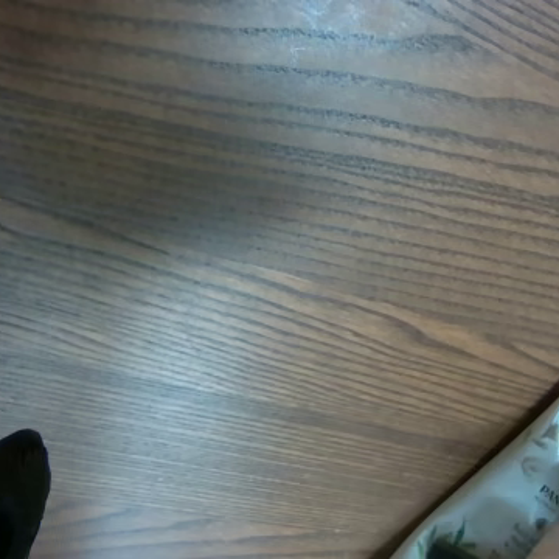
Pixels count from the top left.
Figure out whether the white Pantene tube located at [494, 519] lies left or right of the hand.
Pretty sure it's right.
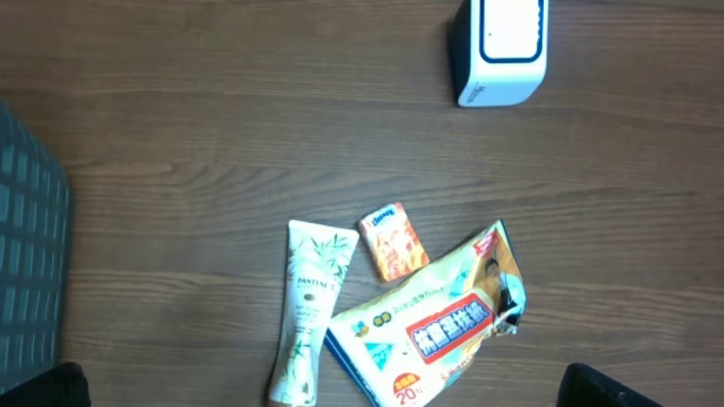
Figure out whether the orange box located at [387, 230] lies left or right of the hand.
Pretty sure it's right.
